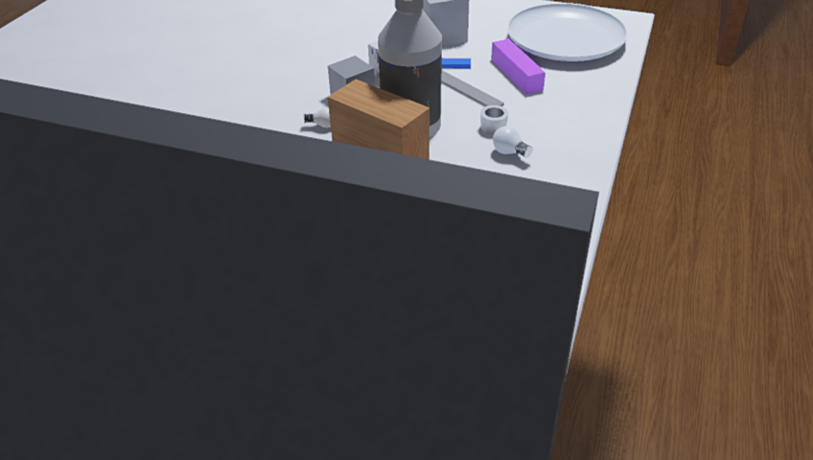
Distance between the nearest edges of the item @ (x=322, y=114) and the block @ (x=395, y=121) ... 2.3 cm
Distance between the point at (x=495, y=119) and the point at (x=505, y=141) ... 4.8 cm
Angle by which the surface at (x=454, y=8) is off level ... 90 degrees
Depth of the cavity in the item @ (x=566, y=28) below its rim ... 1.4 cm
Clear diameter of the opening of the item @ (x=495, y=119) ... 2.2 cm
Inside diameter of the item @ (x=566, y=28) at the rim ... 15.4 cm
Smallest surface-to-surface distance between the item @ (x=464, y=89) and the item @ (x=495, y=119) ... 2.1 cm
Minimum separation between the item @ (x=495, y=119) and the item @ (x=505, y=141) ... 1.9 cm
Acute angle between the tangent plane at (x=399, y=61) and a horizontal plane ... 90 degrees
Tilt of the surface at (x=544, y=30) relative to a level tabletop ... 0 degrees
